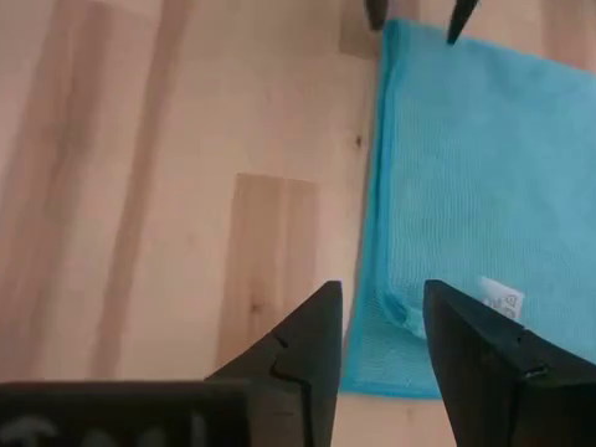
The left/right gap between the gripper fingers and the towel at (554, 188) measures eleven centimetres right.
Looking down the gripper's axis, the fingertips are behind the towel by twelve centimetres.
